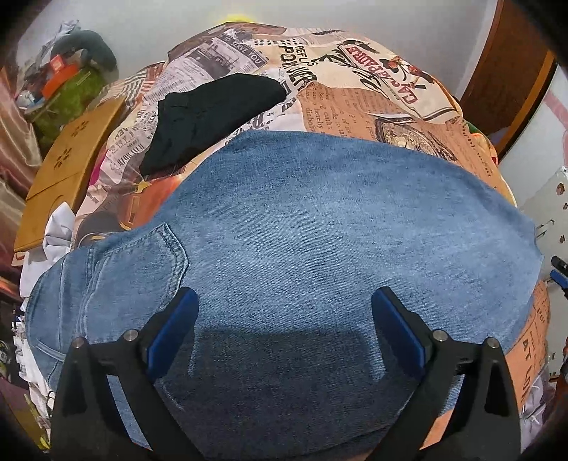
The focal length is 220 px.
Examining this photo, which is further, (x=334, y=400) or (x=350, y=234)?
(x=350, y=234)

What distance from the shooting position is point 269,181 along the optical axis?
0.518ft

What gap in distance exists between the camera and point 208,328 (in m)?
0.101

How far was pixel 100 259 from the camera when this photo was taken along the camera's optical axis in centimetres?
16.3

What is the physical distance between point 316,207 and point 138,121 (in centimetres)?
45.7

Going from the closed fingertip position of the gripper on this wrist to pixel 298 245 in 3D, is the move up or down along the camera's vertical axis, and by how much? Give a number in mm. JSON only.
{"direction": "up", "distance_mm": 25}

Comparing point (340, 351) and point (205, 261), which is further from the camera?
point (205, 261)

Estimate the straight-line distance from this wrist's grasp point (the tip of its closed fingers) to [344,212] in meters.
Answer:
0.061

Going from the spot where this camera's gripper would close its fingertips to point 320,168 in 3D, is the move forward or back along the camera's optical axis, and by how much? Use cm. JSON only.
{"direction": "forward", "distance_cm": 3.4}

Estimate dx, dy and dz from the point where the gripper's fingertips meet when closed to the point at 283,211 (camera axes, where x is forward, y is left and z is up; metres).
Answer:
(0.012, 0.001, 0.046)

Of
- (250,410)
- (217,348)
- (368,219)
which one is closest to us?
(250,410)

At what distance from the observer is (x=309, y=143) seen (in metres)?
0.179

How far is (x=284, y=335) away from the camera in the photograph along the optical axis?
0.322 feet

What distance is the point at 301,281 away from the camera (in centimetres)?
11.5

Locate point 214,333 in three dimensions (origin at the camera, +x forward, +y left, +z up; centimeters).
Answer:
(10.0, 3.7, -5.4)

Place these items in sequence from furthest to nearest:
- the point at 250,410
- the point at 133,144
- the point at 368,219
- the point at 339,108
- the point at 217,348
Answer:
the point at 133,144 > the point at 339,108 > the point at 368,219 > the point at 217,348 > the point at 250,410

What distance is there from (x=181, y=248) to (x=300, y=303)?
3.57 inches

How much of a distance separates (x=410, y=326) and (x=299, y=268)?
0.067 meters

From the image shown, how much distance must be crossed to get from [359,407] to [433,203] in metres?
0.168

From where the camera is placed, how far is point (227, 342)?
9.7 cm

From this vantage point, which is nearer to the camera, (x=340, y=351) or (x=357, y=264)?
(x=340, y=351)

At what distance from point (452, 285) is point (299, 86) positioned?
336 mm

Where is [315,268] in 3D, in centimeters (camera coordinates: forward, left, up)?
(11.9, -1.7, -2.2)

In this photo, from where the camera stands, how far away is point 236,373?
0.284 ft

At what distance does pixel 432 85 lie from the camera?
35.7 cm

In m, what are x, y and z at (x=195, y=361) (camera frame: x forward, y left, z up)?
(0.091, 0.047, -0.069)

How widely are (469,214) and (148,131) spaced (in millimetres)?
505
